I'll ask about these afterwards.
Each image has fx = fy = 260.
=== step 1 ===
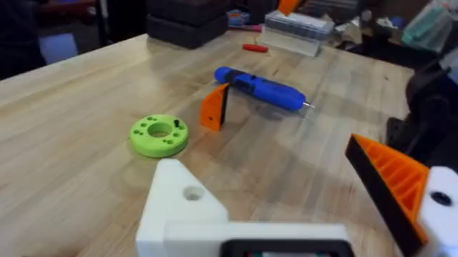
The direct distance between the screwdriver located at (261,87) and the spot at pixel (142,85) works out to 25.0 centimetres.
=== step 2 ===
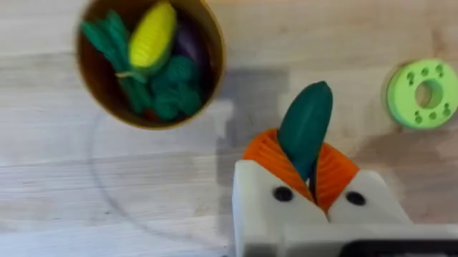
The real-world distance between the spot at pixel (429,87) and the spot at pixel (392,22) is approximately 10.1 centimetres.
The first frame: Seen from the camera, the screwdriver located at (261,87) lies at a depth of 53.3 centimetres.
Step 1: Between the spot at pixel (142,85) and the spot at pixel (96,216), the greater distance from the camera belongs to the spot at pixel (142,85).
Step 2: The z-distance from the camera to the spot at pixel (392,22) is 34.4 centimetres.
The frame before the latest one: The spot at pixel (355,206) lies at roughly 36.0 centimetres from the camera.
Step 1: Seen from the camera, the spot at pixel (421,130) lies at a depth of 39.4 centimetres.
